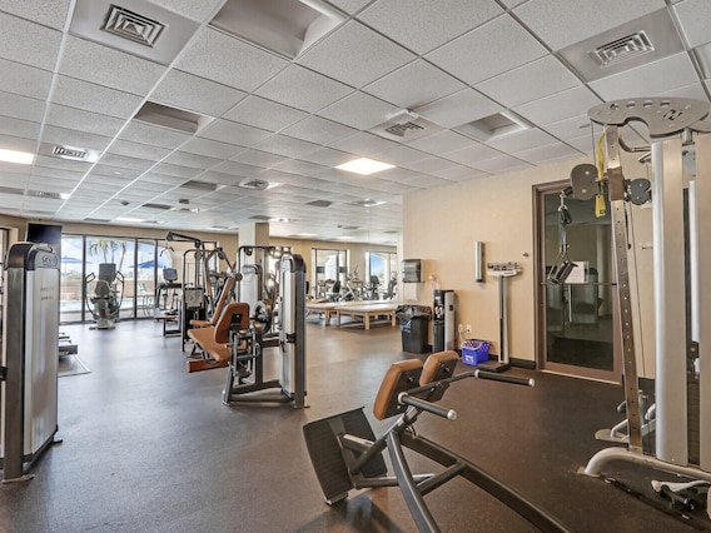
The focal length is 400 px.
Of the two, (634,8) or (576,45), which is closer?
(634,8)

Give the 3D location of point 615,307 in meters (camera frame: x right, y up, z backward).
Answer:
(3.21, -0.50, -5.03)

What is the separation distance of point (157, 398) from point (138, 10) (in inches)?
139

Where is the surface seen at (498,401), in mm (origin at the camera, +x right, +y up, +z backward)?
(1485, -1398, -4207)

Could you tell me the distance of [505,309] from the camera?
5845 mm

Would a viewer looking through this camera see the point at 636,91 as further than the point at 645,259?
No

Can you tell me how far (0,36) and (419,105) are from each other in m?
3.06

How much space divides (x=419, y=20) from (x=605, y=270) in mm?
4255

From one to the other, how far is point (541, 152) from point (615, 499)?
153 inches

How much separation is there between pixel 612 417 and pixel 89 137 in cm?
605

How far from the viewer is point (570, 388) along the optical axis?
15.4 feet

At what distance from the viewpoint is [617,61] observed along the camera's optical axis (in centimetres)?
296

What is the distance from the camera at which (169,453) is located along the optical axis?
291 centimetres

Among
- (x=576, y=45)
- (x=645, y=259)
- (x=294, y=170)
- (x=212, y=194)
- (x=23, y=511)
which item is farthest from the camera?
(x=212, y=194)

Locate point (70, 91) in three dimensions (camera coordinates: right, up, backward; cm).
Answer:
(-238, 146, -334)

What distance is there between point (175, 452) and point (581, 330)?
5.11 m

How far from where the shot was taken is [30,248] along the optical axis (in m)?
2.60

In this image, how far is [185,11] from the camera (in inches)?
92.2

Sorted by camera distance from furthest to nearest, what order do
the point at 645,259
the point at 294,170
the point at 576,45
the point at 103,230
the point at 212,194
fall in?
1. the point at 103,230
2. the point at 212,194
3. the point at 294,170
4. the point at 645,259
5. the point at 576,45

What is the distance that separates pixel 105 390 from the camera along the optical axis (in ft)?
14.7

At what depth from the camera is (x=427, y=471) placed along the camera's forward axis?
2.63 meters

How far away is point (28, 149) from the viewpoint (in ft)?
15.7

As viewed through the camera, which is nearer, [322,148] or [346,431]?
[346,431]
